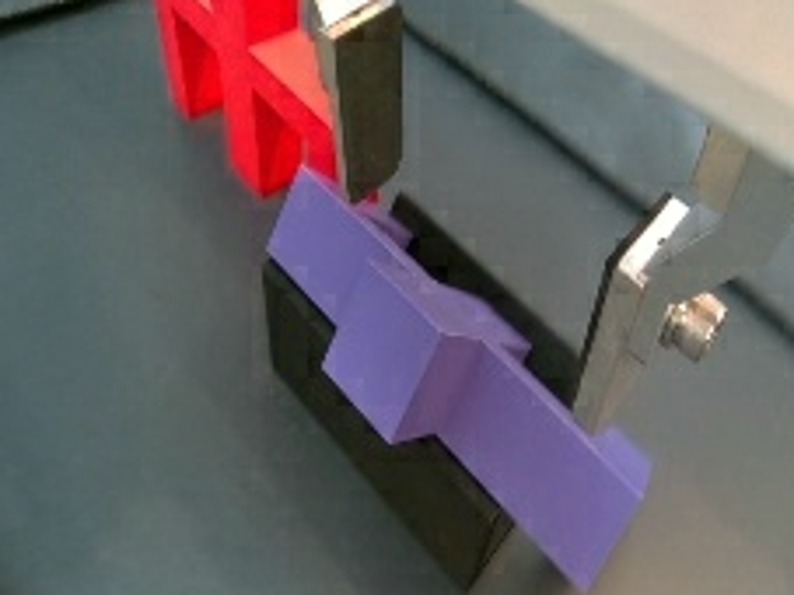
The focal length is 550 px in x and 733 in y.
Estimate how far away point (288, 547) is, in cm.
21.9
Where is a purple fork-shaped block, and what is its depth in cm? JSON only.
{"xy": [421, 358], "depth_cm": 15.9}
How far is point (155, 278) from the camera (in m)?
0.274
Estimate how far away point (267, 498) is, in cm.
22.7
